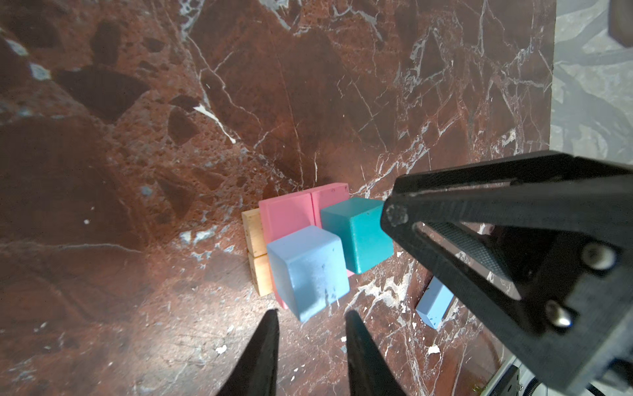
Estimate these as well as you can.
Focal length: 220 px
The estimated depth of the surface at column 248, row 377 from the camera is 6.1 cm.
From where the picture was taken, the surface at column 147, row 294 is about 12.0 cm away.
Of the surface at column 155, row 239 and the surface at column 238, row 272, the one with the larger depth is the surface at column 238, row 272.
